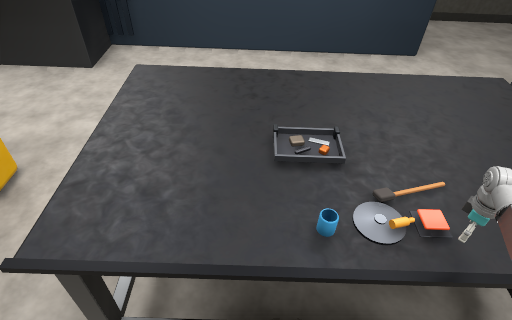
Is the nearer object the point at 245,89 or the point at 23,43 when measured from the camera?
the point at 245,89

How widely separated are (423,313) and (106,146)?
171.6 cm

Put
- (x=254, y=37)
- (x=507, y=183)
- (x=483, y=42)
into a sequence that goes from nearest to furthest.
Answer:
1. (x=507, y=183)
2. (x=254, y=37)
3. (x=483, y=42)

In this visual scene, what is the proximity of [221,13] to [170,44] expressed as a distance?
734 mm

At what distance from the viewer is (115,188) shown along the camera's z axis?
110.2cm

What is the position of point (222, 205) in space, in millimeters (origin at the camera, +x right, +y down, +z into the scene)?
(-108, 146, 1063)

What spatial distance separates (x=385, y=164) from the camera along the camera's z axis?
123.5cm

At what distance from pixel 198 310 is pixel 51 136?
6.345 feet

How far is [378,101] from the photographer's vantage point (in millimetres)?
1567

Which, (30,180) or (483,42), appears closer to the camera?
(30,180)

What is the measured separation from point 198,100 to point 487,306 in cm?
182.4

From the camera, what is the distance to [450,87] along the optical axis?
5.548ft

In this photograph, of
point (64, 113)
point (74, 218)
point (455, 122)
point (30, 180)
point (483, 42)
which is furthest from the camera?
point (483, 42)

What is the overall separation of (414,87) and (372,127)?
18.53 inches

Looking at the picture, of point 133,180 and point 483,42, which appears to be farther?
point 483,42

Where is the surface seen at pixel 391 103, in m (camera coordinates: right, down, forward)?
(0.639, -0.266, 1.558)

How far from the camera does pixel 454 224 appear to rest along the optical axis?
1035 mm

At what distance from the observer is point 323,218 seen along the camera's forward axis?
1008mm

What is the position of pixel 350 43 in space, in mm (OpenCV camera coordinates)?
(1122, -1383, 3921)

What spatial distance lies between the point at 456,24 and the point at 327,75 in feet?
14.442

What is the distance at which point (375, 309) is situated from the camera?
1.704 m

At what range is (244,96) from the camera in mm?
1562

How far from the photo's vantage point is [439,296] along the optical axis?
1.767 meters
